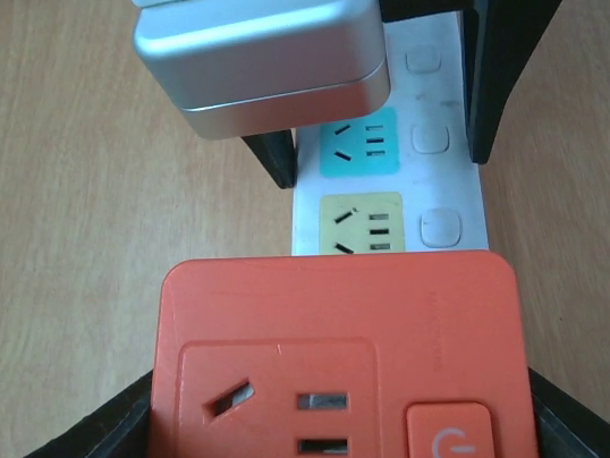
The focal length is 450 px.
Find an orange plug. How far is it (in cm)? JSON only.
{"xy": [333, 375], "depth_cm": 6.8}
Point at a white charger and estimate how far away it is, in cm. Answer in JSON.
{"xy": [260, 43], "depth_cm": 7.1}
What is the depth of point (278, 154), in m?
0.174
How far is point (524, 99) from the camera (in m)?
0.225
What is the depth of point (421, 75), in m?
0.202
